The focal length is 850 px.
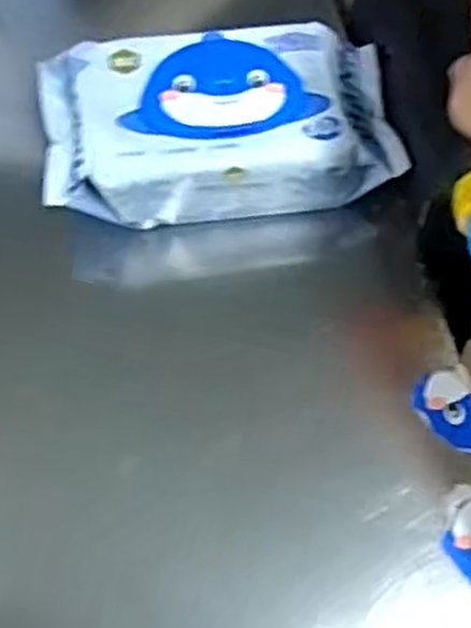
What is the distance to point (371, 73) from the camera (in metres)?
0.56

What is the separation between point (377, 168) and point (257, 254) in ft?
0.34

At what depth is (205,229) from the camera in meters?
0.56

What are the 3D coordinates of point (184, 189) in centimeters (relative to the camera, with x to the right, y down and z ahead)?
(-3.0, -7.4, 50.3)

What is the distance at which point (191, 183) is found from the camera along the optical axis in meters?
0.50

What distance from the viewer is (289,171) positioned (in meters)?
0.51

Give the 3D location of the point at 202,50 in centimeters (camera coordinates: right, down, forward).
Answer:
(-1.9, -16.3, 51.8)

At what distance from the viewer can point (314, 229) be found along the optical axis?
56.7cm

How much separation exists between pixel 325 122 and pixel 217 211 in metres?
0.09

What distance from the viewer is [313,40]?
535mm

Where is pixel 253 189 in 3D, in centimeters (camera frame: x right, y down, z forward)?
(1.2, -7.6, 51.6)

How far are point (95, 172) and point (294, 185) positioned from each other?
12.0 cm

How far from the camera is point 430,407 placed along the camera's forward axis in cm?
49.1

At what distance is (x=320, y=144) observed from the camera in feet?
1.64

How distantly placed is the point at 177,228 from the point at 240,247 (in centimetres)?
4.7

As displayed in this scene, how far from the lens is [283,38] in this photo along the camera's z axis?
1.760ft

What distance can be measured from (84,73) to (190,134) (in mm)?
78
